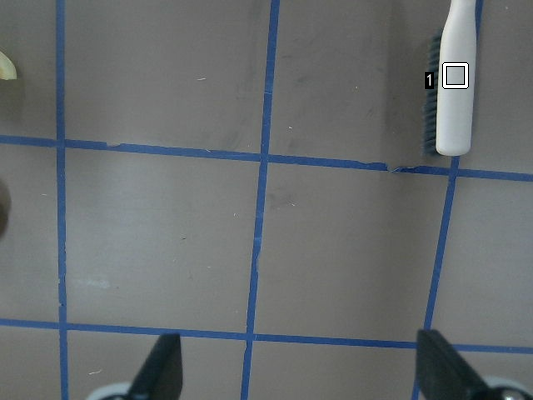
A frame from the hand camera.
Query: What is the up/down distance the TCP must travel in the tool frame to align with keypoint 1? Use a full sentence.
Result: The up/down move of the end effector in its own frame that lines it up with keypoint 1 is 164 mm up.
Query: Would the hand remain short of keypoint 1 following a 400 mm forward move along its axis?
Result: no
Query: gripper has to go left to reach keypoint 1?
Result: no
